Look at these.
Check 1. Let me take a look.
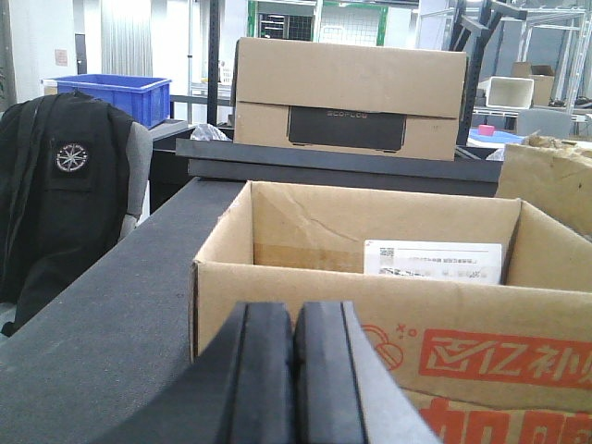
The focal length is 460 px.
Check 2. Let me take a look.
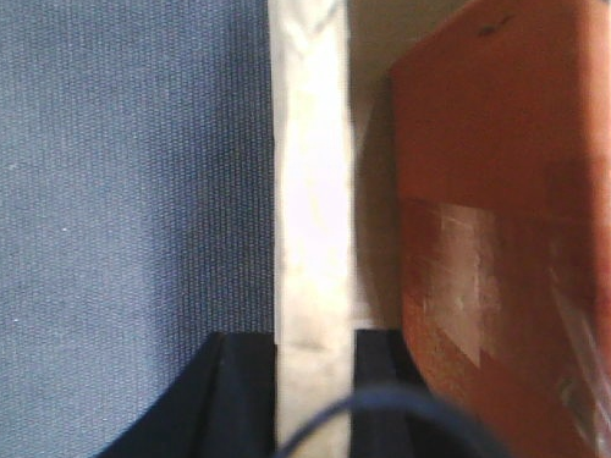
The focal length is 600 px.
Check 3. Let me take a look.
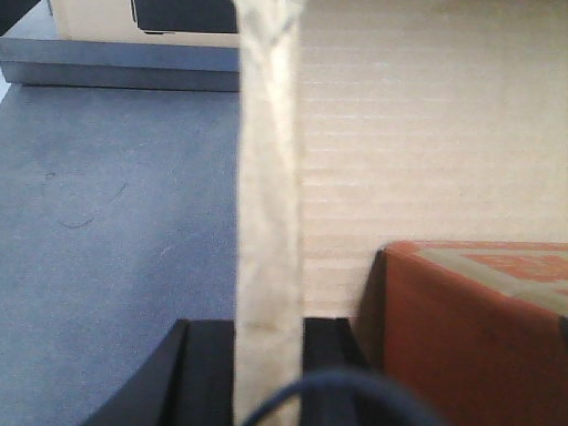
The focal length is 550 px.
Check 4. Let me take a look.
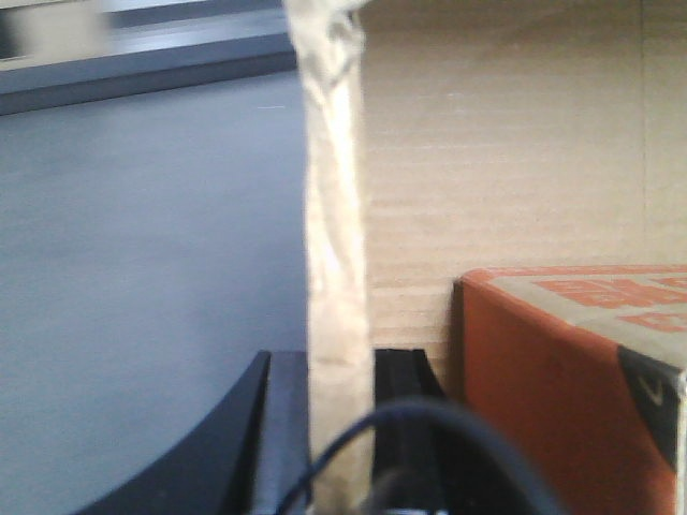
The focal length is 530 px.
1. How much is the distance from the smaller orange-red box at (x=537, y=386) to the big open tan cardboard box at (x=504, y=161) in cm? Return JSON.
{"value_cm": 13.2}
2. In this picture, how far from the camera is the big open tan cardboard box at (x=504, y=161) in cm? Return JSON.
{"value_cm": 25.1}
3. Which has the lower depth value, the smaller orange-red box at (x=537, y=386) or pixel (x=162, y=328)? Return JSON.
{"value": "smaller orange-red box at (x=537, y=386)"}
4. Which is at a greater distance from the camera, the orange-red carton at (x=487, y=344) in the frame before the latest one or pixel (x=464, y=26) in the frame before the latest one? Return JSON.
{"value": "pixel (x=464, y=26) in the frame before the latest one"}
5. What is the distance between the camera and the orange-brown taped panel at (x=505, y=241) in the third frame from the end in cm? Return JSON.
{"value_cm": 15.2}
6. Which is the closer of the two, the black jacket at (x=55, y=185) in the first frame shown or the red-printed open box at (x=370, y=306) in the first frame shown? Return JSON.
{"value": "red-printed open box"}
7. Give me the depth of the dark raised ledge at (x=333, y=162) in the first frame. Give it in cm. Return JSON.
{"value_cm": 96.0}
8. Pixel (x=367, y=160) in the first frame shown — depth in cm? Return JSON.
{"value_cm": 94.3}
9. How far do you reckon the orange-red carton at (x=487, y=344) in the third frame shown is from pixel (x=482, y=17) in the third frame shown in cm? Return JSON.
{"value_cm": 16.5}
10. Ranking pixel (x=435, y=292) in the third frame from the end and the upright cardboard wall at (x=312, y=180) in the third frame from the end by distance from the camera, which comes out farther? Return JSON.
{"value": "pixel (x=435, y=292) in the third frame from the end"}
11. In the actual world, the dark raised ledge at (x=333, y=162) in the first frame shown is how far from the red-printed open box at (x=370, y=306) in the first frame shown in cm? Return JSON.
{"value_cm": 75.9}
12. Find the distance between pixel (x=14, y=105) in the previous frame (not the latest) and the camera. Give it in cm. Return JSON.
{"value_cm": 80.9}
